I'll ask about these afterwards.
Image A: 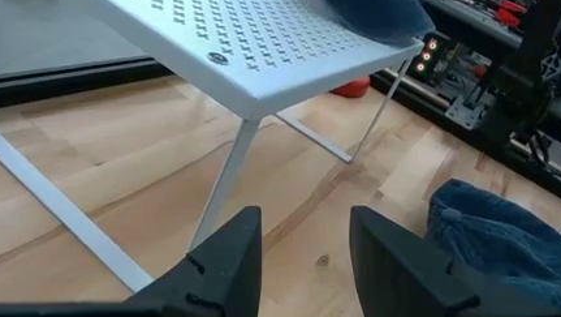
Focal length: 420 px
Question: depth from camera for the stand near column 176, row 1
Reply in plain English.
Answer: 0.222 metres, roughly.

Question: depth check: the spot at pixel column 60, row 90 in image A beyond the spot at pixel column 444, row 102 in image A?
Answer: no

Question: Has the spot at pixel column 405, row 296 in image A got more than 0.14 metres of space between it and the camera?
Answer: no

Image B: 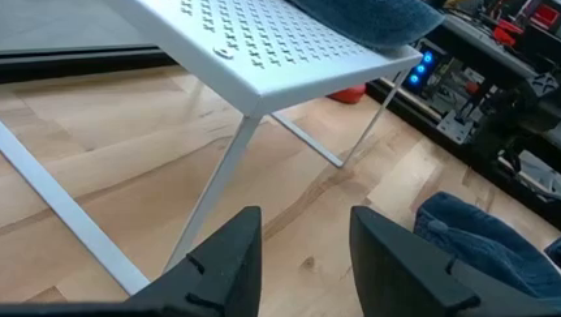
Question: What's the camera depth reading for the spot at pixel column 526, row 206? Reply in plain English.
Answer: Estimated at 0.652 metres.

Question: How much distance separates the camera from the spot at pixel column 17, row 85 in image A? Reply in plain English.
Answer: Depth: 0.343 metres.

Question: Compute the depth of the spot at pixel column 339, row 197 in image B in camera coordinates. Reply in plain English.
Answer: It's roughly 0.436 metres from the lens.

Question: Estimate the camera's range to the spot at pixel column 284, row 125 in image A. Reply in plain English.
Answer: Maybe 0.506 metres.

